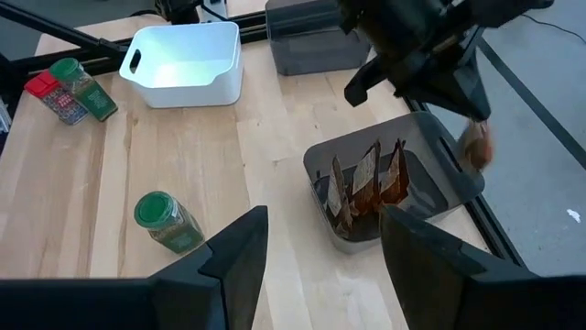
(1) After an up-down flip of the picture, where would the brown packet near (364,195) sit relative to the green jar near (161,215): left or right?
A. left
B. right
Solution: B
(2) Splitting the picture with one vertical line so the green jar near (161,215) and the brown packet near (364,195) land on different sides, which side gets the brown packet near (364,195): left or right?
A. right
B. left
Solution: A
